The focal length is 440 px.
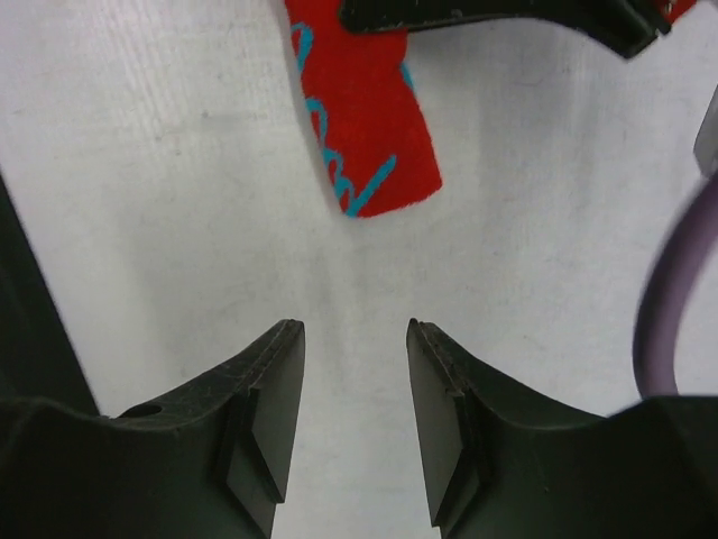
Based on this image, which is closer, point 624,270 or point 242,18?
point 242,18

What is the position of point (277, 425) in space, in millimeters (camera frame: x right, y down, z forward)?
(-20, 40, 113)

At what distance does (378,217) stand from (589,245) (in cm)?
15.0

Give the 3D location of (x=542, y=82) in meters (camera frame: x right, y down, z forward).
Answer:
(0.109, -0.109, 0.257)

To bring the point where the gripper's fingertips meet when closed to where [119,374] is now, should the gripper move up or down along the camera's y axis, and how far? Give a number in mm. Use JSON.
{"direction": "down", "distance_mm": 48}

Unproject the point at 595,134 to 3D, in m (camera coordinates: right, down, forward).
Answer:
(0.149, -0.084, 0.274)

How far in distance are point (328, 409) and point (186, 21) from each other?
248mm

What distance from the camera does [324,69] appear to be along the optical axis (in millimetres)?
215

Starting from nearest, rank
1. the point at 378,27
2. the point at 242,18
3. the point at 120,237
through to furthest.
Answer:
1. the point at 378,27
2. the point at 242,18
3. the point at 120,237

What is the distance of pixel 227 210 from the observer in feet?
0.827

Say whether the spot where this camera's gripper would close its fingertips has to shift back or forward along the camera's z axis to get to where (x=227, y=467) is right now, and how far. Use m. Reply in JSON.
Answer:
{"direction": "back", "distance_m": 0.079}

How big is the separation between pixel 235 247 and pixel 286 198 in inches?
1.67

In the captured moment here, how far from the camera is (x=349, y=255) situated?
0.274 meters

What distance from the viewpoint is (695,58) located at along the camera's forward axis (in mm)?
269

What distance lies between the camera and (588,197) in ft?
0.944

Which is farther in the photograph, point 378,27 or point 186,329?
point 186,329

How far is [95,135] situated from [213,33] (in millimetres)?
81

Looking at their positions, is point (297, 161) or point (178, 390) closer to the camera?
point (178, 390)

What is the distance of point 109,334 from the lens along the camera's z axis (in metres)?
0.265

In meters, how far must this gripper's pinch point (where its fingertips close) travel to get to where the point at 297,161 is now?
0.131

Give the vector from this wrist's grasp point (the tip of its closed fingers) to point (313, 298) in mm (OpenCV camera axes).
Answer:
(-24, 0, 130)

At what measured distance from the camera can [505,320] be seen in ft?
1.015

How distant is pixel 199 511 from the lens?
63 mm

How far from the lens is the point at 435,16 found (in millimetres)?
177

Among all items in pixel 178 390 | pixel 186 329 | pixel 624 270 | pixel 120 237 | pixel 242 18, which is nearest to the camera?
pixel 178 390

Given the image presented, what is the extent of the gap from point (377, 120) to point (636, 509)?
0.210 meters

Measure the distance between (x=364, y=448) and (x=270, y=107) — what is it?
0.797 feet
